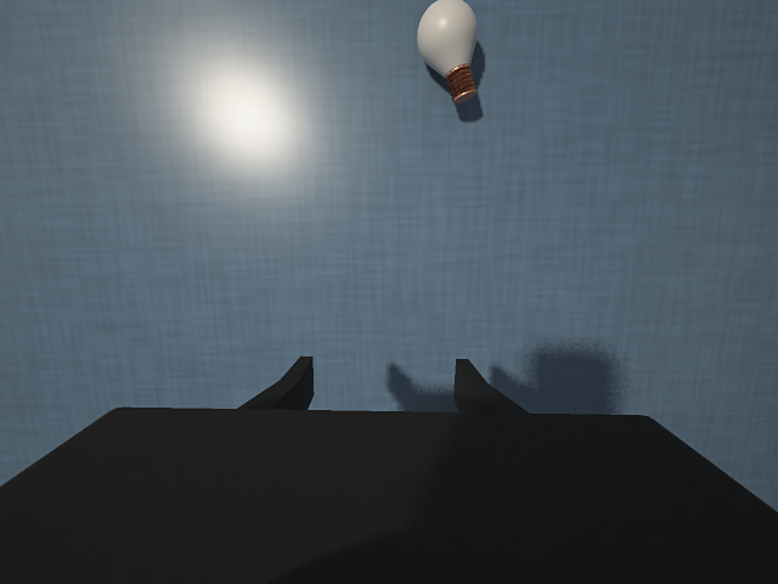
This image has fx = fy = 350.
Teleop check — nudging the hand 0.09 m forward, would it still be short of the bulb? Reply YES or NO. NO
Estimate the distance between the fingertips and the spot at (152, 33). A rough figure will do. 0.23 m
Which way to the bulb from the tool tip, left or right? right
